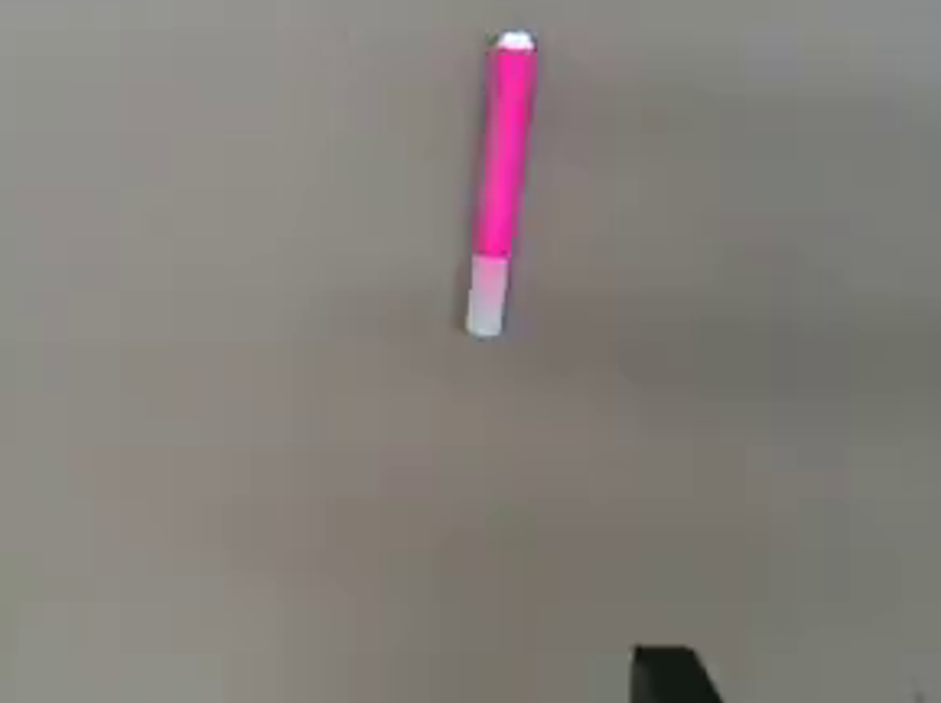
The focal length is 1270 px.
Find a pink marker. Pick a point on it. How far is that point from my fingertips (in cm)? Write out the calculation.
Where the fingertips would meet: at (267, 665), depth ≈ 15.6 cm
Pink marker: at (512, 60), depth ≈ 53.0 cm
Forward = object depth − fingertip depth = 53.0 − 15.6 = 37.4 cm
Right of the fingertips ≈ 8.3 cm
Down from the fingertips ≈ -13.3 cm
Distance = √(forward² + right² + down²) = √(37.4² + 8.3² + (-13.3)²) = 40.6 cm
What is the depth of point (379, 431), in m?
0.584
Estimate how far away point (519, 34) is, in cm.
53.0
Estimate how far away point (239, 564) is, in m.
0.603
